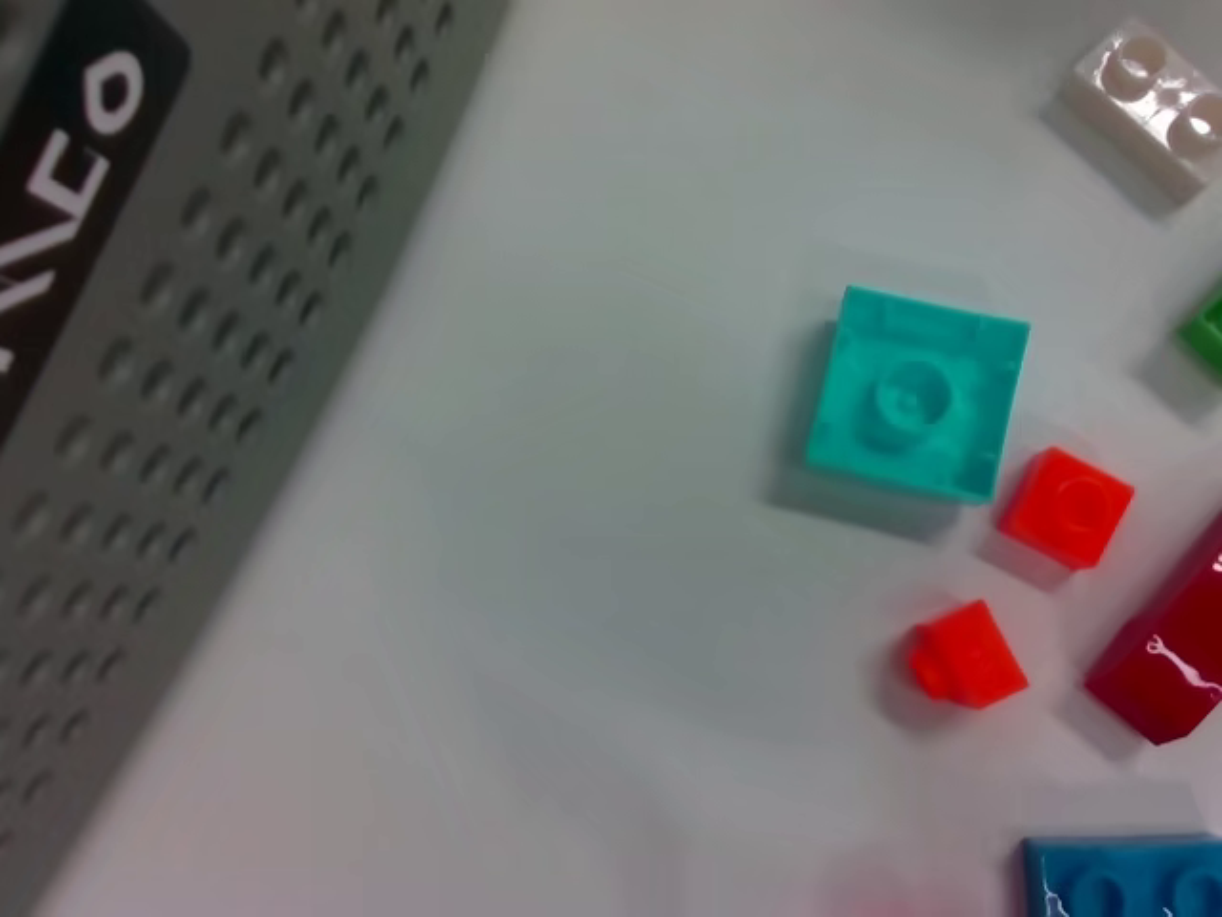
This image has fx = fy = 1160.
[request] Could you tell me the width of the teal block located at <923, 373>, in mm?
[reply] 31 mm
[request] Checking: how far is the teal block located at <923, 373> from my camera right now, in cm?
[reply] 20.3 cm
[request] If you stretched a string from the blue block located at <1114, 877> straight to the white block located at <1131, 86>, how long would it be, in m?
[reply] 0.135 m
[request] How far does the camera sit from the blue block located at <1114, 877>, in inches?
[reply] 7.4 in
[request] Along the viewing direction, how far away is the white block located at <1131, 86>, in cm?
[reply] 20.7 cm
